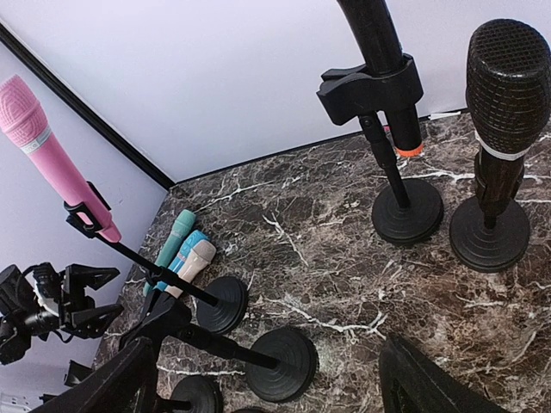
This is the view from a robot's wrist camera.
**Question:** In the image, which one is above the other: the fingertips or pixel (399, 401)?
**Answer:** the fingertips

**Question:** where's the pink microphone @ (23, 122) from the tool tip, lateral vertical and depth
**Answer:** 21.2 centimeters left, 7.2 centimeters up, 13.7 centimeters forward

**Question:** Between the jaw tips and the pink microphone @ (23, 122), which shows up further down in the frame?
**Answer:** the jaw tips

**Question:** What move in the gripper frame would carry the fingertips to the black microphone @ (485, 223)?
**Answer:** 26.3 centimeters right, 5.6 centimeters down, 19.3 centimeters forward

